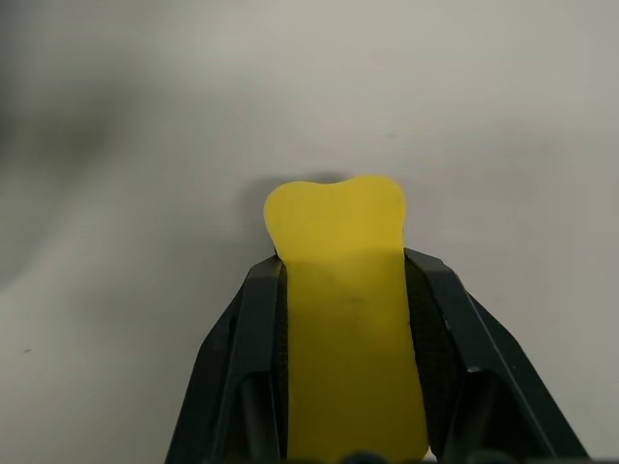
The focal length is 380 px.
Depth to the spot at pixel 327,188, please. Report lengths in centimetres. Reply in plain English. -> The camera is separated from the spot at pixel 327,188 by 9.8 centimetres.
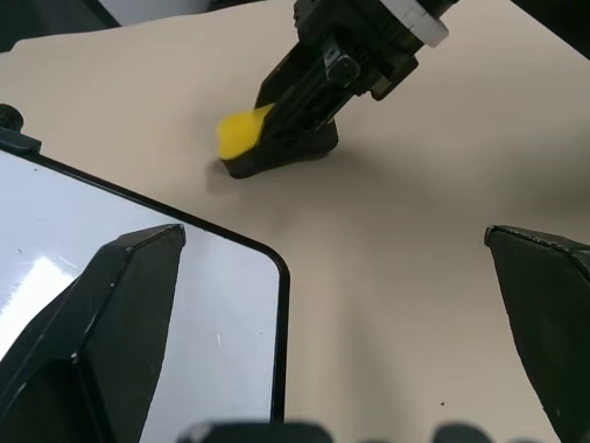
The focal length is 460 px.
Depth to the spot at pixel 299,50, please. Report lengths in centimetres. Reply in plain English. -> The camera is separated from the spot at pixel 299,50 by 23.9 centimetres.
